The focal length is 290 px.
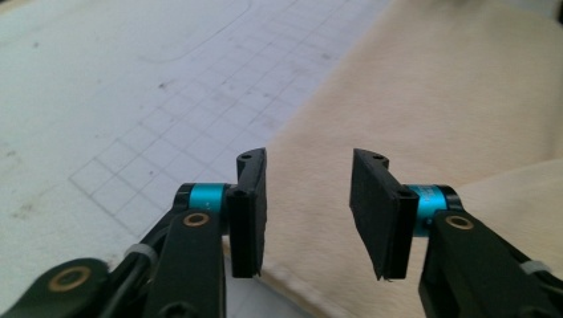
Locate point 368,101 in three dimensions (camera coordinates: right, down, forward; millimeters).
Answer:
(70, -45, 227)

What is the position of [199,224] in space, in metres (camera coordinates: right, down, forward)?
(-0.019, 0.016, 0.067)

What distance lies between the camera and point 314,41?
0.280m

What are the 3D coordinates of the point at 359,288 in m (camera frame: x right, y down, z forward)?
(0.039, 0.065, 0.143)

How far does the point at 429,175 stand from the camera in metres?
0.184

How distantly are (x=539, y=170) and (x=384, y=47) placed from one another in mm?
159

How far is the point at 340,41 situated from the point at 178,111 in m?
0.169

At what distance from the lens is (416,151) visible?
0.196 meters

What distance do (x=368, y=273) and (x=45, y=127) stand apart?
0.804 feet

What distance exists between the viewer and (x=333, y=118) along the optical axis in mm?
216

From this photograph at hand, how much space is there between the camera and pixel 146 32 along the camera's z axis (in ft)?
0.957

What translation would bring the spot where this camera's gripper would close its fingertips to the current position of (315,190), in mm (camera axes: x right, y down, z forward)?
(11, 13, 65)

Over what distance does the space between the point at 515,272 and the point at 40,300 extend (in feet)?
0.278

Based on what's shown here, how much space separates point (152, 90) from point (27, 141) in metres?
0.093

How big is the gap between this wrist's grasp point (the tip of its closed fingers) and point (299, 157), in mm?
82

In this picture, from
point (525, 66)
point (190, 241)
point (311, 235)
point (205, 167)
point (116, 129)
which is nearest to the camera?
point (190, 241)

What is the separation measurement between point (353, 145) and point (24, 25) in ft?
1.180

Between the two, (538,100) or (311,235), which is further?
(538,100)

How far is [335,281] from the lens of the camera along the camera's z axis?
145 mm

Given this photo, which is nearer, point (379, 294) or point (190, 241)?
point (190, 241)

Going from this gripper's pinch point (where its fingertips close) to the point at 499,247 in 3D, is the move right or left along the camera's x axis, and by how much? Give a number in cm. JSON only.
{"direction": "right", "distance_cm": 3.5}

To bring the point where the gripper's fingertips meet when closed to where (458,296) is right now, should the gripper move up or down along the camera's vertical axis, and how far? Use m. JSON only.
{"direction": "down", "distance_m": 0.020}

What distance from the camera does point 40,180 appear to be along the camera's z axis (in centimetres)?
18.6

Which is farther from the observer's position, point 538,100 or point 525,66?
point 525,66

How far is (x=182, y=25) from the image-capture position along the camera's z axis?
29.8 centimetres

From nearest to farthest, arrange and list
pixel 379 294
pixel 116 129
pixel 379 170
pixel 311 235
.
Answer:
pixel 379 170, pixel 379 294, pixel 311 235, pixel 116 129

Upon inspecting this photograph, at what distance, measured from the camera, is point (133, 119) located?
21.7cm
